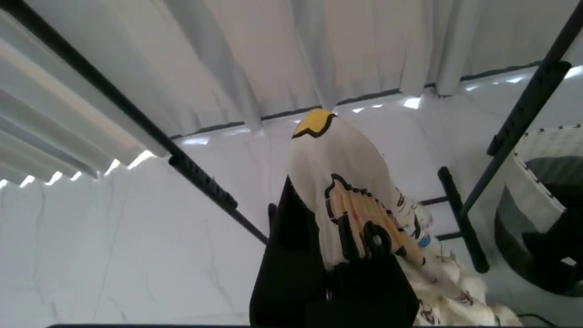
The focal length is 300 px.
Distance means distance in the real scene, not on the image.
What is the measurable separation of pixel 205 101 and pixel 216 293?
2.882ft

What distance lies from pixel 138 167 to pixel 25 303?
78.8cm

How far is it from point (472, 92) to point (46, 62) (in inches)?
69.25

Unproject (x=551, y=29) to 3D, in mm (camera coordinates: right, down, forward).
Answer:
(1061, -557, 1191)

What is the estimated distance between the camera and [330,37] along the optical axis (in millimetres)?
1207

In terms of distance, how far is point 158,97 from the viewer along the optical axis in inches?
55.03

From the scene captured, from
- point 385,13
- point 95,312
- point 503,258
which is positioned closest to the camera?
point 503,258

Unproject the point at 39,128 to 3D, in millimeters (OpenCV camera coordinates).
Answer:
(-1145, -172, 1336)

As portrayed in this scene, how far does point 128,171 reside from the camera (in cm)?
160.5

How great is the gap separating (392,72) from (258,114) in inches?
26.21

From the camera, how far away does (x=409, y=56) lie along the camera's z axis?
49.42 inches

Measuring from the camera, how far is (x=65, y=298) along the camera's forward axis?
1329 mm

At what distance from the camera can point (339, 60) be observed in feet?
4.271

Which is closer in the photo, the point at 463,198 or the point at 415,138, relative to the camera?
the point at 463,198

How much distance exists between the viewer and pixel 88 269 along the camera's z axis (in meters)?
1.378

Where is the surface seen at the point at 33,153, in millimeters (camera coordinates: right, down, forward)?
(-1304, -66, 1485)

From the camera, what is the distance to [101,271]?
4.440 feet

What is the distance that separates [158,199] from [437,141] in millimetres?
1339

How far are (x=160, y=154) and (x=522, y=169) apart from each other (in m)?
1.530

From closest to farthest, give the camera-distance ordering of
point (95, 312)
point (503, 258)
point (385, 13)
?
point (503, 258), point (385, 13), point (95, 312)

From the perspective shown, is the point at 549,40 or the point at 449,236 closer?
the point at 449,236

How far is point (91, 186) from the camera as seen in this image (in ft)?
5.318

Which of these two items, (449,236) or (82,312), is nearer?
(449,236)
